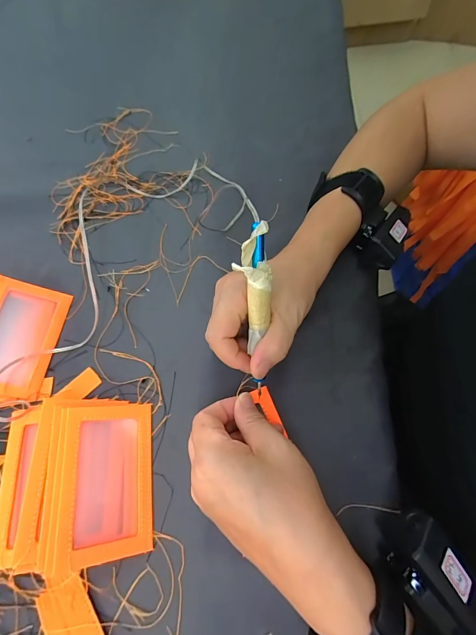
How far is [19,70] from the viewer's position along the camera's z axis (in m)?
0.630

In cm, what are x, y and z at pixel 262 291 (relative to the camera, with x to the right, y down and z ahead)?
(1.7, -1.8, 22.4)

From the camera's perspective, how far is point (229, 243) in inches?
13.65

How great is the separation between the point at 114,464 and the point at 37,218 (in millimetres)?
291

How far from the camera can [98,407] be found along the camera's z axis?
0.832ft

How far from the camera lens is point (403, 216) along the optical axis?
1.015 ft

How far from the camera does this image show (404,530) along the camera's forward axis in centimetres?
20.3

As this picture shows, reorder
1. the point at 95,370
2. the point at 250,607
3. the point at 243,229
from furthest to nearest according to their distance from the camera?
the point at 243,229, the point at 95,370, the point at 250,607

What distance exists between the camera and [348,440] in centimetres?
25.4

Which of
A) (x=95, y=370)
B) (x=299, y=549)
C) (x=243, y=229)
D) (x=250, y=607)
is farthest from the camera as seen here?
(x=243, y=229)

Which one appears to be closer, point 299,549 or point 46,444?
point 299,549

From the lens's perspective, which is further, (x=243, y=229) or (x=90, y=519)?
(x=243, y=229)

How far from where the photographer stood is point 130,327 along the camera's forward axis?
0.306m

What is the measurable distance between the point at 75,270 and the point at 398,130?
1.136 feet

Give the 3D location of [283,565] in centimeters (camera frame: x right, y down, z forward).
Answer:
(2.5, 13.4, 17.0)

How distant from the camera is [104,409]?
25.5 centimetres

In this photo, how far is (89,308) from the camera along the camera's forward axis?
313mm

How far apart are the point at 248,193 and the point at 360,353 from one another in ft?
0.731

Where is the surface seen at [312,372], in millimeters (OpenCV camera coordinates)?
(66, 49, 280)

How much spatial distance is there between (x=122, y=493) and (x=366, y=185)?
331mm

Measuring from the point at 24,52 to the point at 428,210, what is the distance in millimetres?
959

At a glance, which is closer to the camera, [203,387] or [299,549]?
[299,549]

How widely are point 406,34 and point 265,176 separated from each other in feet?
6.291
